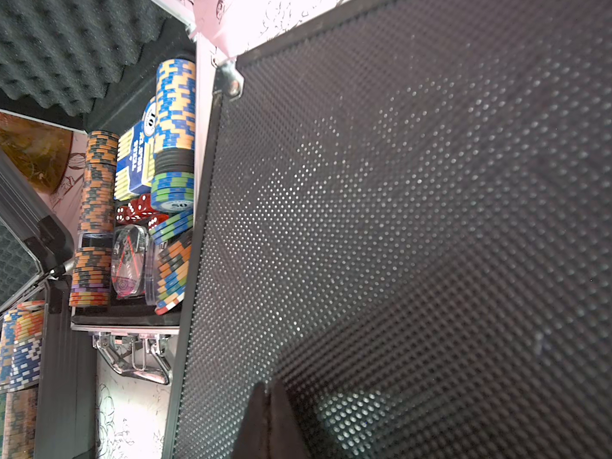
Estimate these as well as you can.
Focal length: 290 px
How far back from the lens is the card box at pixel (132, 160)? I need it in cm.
26.1 centimeters.
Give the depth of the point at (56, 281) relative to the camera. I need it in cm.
27.8 centimeters.
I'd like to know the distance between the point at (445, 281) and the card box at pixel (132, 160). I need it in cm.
28.4 centimeters.
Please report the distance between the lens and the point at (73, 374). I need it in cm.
26.3 centimeters.
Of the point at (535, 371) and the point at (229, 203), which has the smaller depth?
The point at (535, 371).
